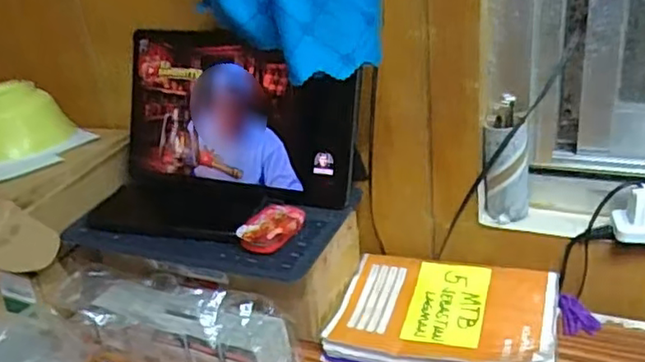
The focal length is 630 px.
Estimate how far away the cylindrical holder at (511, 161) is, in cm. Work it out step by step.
Endpoints: (505, 92), (505, 224)
Real size ≈ 13.2 cm
Apparent size = 224 - 92 = 132 px
Distance from the camera = focal length · real size / apparent size = 630 · 13.2 / 132 = 63.0 cm
